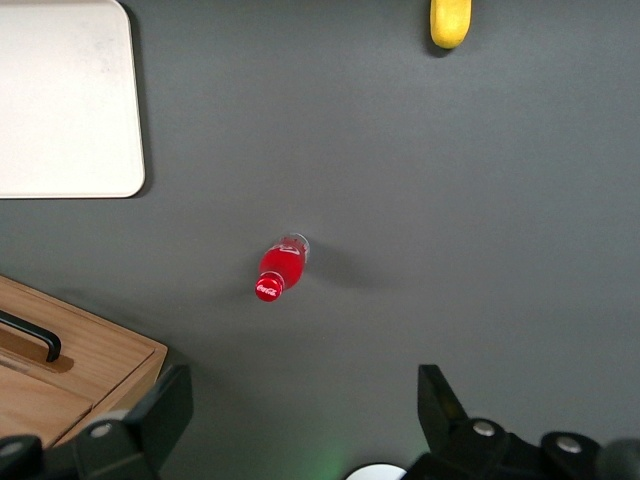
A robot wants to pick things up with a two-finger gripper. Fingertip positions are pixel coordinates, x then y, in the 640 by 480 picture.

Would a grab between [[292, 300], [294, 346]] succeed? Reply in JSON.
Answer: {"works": false, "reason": "misses"}

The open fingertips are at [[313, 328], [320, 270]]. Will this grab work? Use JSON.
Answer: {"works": false, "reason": "misses"}

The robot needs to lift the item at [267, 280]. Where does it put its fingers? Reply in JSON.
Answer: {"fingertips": [[252, 270], [292, 291]]}

